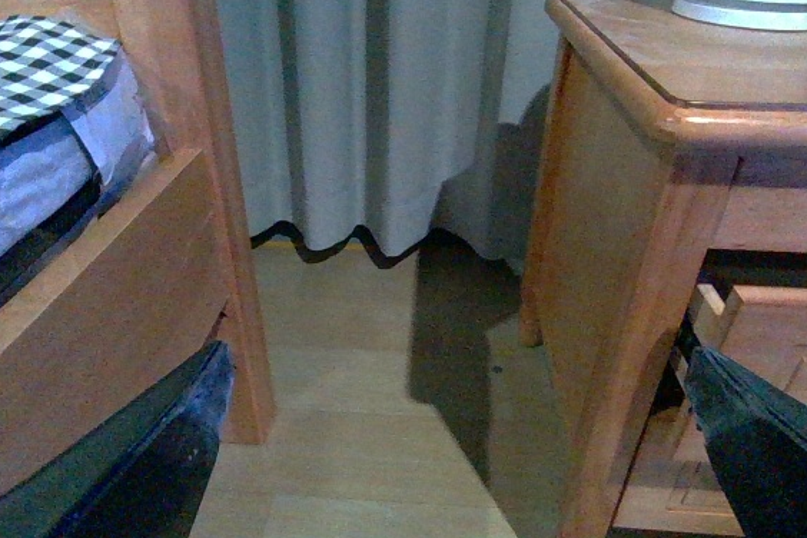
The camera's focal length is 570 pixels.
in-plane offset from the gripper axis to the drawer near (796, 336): Right by 24.7 centimeters / down by 16.8 centimeters.
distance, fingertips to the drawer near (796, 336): 36.7 centimeters.
